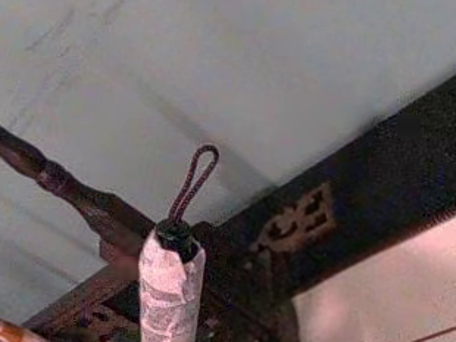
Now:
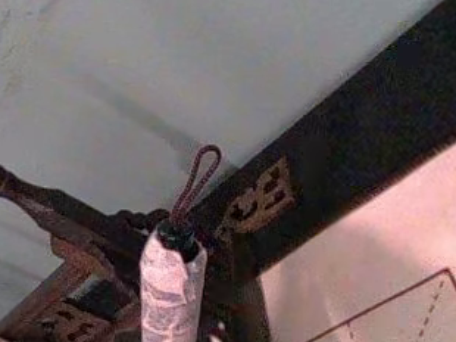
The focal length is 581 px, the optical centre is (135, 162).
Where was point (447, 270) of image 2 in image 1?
out of view
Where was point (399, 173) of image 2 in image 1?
[450, 210]
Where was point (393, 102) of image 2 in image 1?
[447, 138]
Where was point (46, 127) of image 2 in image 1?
[92, 127]
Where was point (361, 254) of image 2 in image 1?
[404, 287]
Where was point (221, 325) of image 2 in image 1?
out of view
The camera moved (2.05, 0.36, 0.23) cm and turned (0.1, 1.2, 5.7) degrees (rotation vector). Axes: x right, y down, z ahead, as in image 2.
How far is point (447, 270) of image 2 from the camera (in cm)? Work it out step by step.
Match in image 1: out of view, so can't triangulate
Estimated depth ≈ 23.4 cm
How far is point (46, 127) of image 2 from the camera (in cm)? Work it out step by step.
Match in image 1: (92, 127)
Lens distortion: small
Without the rotation = (92, 127) rotated by (-0.1, -1.2, -5.7) degrees = (77, 133)
Parallax in x = 77 - 46 = 31 px
Pixels from centre = 77 - 135 = -58 px
Depth = (focal length × move right - pixels from centre × move ahead) / parallax = (581 × 2.05 - (-58) × 0.23) / 31 = (1191.05 - (-13.34)) / 31 = 1204.39 / 31 = 38.9 cm
